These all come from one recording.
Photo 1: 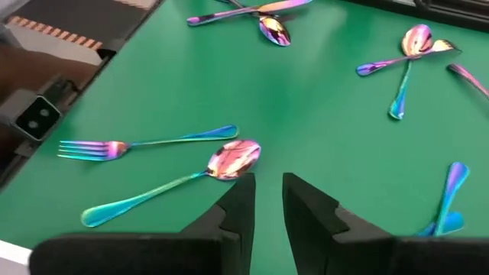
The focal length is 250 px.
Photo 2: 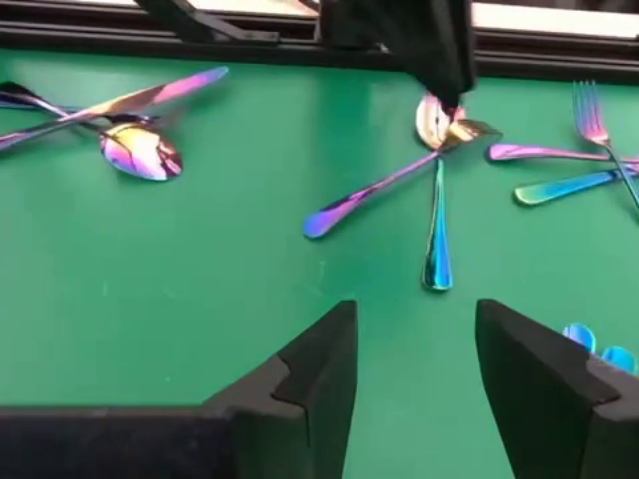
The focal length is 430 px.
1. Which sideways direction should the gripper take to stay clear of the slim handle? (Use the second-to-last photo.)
Right
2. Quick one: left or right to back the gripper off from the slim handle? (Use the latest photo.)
Left
